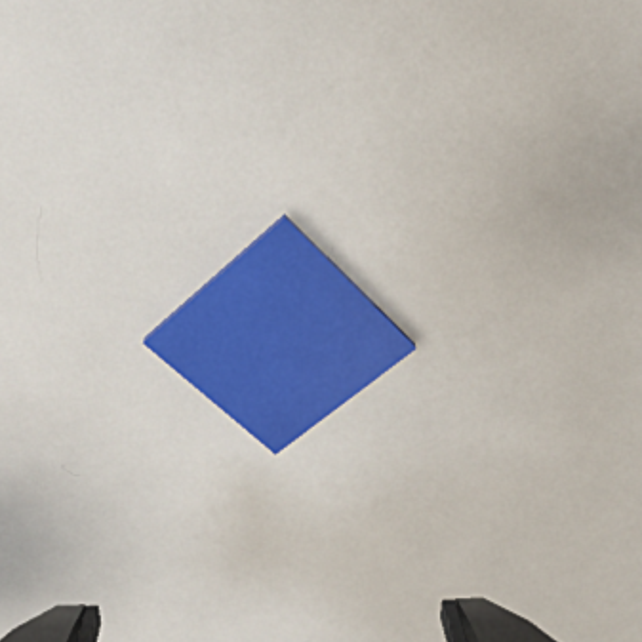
What do the fingertips have to move, sideways, up/down and forward/back, to reach the spot at pixel <145, 294>? Measure in cm.
Answer: left: 3.5 centimetres / up: 1.2 centimetres / forward: 10.2 centimetres
depth from camera for the tile
Measure in cm.
Answer: 22.4 centimetres
How distant is the spot at pixel <235, 450> from the gripper fingertips? Measure in cm.
Answer: 11.3 centimetres
